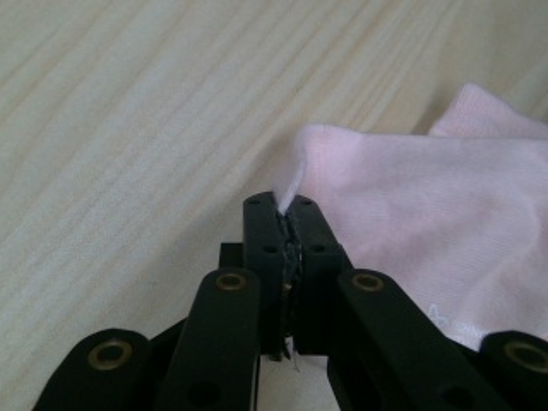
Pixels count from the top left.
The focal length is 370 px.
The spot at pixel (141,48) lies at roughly 12.9 centimeters from the camera.
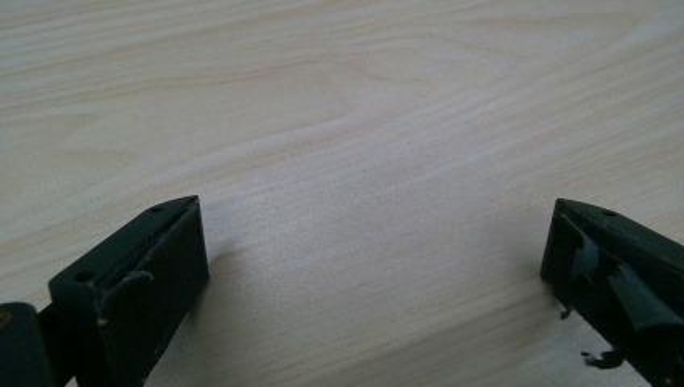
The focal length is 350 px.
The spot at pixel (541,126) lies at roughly 11.8 centimeters from the camera.
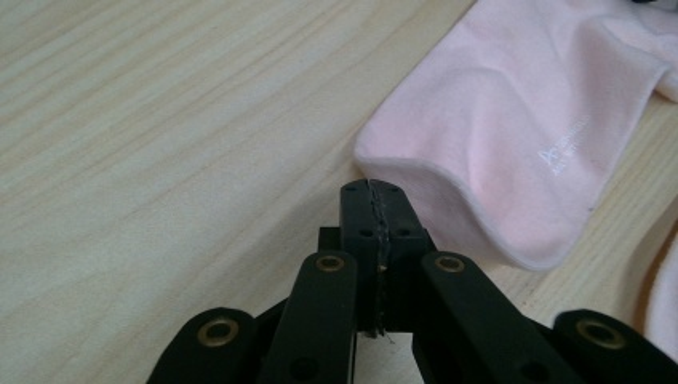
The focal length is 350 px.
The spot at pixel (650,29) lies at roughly 14.9 centimeters from the camera.
